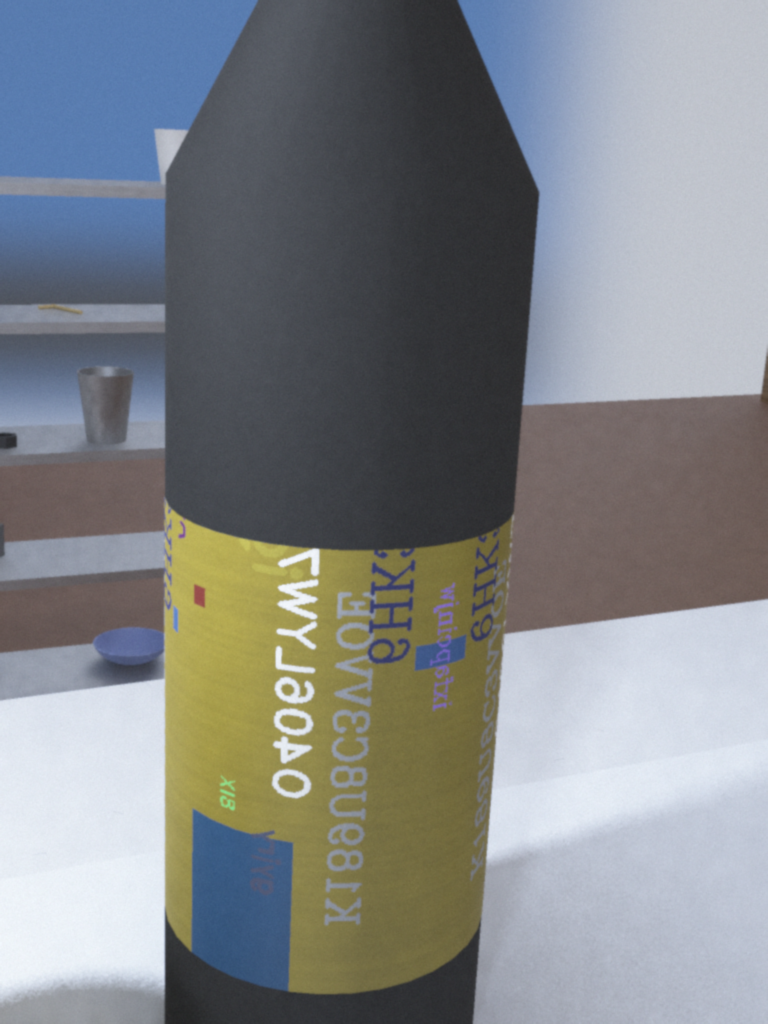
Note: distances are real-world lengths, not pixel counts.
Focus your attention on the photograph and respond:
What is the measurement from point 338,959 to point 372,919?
0.043ft

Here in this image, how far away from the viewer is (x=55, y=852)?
447 millimetres

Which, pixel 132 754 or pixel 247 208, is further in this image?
pixel 132 754

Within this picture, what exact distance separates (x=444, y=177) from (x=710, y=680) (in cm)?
40.8

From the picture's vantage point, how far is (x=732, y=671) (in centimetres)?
63.2

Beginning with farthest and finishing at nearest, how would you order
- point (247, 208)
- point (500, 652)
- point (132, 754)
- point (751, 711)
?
point (751, 711) → point (132, 754) → point (500, 652) → point (247, 208)

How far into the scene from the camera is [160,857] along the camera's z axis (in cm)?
44.6

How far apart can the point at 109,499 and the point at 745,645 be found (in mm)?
3269

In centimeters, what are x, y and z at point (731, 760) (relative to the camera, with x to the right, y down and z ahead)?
(14.5, 10.4, 53.8)

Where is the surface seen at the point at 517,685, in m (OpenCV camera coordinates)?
(0.063, 0.081, 0.603)

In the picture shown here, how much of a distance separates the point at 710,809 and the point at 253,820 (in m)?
0.250

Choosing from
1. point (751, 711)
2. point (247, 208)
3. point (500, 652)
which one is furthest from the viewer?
point (751, 711)

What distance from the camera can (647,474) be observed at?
4.384m

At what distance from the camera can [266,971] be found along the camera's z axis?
12.49 inches

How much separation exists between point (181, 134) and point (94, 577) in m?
0.678

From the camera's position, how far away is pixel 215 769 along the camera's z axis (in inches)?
12.19

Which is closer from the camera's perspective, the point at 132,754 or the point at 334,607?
the point at 334,607

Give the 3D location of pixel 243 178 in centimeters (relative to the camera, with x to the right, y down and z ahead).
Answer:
(-2.9, -7.0, 26.9)

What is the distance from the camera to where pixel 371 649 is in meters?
0.292

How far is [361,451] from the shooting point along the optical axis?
279 mm

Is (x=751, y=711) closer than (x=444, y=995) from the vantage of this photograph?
No

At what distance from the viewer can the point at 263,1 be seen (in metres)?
0.284

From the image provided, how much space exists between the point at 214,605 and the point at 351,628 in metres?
0.033
